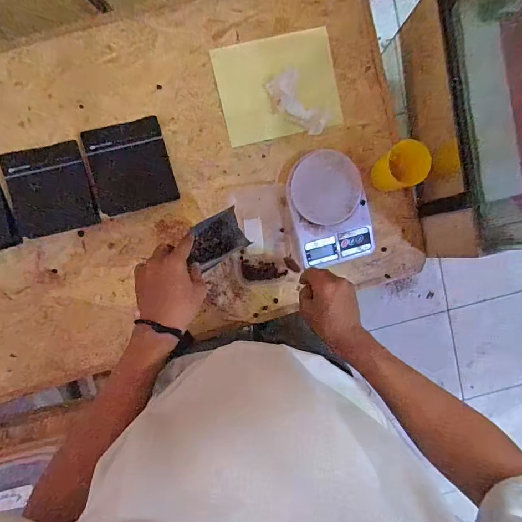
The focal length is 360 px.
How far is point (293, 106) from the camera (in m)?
0.613
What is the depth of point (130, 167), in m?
0.618
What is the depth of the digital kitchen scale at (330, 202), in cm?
64.4
